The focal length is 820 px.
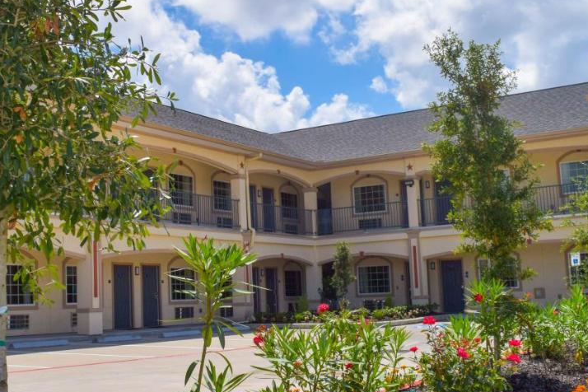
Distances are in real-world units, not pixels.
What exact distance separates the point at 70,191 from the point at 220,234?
930 inches

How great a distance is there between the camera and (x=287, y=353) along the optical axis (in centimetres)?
641

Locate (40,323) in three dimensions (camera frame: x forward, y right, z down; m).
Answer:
(24.06, -7.56, 3.81)

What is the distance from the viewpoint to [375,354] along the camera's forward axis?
6747 mm

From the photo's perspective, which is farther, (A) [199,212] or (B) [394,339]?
(A) [199,212]

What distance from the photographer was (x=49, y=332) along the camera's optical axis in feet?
79.9

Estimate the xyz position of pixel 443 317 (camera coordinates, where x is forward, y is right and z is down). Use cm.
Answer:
(3214, 569, 465)

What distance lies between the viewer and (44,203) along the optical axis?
13.9 feet

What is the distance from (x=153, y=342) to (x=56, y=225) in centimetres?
462

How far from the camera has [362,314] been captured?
24.1 feet

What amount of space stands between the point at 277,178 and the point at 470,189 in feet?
73.1

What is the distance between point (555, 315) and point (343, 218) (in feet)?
74.4

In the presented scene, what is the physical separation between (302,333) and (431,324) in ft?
5.22

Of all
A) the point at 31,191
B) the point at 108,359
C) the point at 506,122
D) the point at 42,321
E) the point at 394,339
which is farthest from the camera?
the point at 42,321

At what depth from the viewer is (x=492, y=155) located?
1275 centimetres

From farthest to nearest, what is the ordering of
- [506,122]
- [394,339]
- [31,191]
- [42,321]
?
[42,321], [506,122], [394,339], [31,191]

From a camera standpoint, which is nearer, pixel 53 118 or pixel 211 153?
pixel 53 118

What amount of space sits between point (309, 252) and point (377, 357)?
1055 inches

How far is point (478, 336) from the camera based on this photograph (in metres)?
11.0

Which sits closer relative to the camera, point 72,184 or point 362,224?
point 72,184

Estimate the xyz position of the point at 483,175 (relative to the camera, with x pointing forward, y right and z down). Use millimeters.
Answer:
(12740, 2856, -323)

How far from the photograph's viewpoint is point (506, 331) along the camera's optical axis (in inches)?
416

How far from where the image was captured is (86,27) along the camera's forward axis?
14.6 ft
